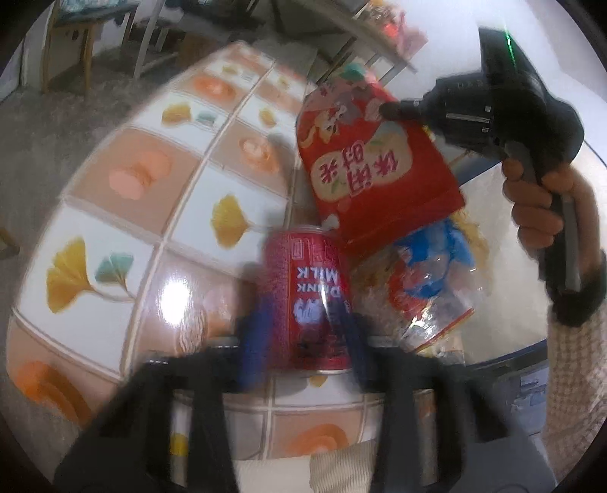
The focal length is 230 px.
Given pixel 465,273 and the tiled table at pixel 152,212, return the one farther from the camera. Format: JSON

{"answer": "pixel 465,273"}

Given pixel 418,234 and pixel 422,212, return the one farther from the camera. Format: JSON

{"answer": "pixel 418,234"}

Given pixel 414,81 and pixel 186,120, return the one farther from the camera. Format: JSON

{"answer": "pixel 414,81"}

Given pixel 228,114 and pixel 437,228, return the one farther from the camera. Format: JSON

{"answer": "pixel 228,114"}

